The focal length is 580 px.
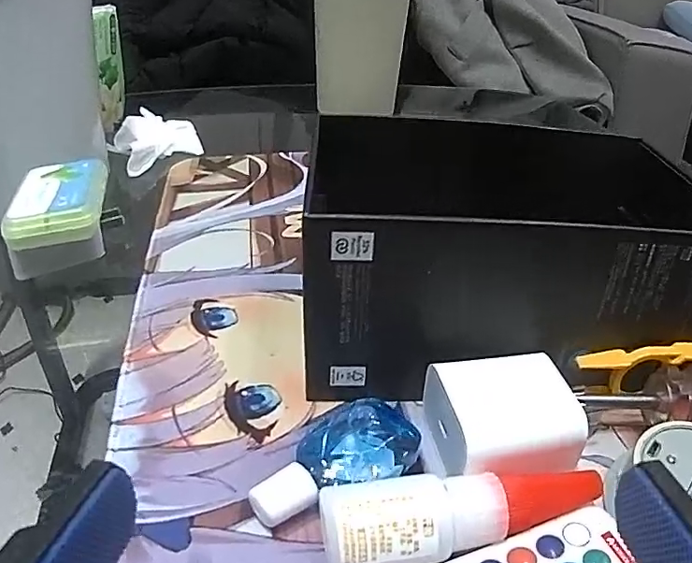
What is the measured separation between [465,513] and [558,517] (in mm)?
34

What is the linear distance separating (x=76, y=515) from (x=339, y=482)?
87 mm

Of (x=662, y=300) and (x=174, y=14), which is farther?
(x=174, y=14)

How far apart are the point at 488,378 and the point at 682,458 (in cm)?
7.2

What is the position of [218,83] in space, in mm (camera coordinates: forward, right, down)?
(883, -210, -322)

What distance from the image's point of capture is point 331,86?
0.483m

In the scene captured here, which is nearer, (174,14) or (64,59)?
(64,59)

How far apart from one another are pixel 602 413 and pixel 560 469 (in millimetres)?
48

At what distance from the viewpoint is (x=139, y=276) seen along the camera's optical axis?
27.8 cm

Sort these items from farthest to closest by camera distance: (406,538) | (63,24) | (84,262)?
(63,24)
(84,262)
(406,538)

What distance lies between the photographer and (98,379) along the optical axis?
0.700 ft

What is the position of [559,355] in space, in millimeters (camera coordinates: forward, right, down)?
(197, 77, 27)

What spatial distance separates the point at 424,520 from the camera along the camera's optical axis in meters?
0.141

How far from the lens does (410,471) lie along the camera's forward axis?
179 millimetres

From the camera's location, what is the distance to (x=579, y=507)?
155mm

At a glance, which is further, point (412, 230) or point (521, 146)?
point (521, 146)

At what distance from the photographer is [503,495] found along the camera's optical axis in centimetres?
14.6

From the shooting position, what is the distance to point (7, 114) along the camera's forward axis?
1.004 feet

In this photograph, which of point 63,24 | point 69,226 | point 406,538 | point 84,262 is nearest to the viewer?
point 406,538

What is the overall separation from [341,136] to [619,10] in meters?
1.439

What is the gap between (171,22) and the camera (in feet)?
2.840

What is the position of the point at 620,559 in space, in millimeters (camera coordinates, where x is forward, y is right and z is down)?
(138, 78, 80)
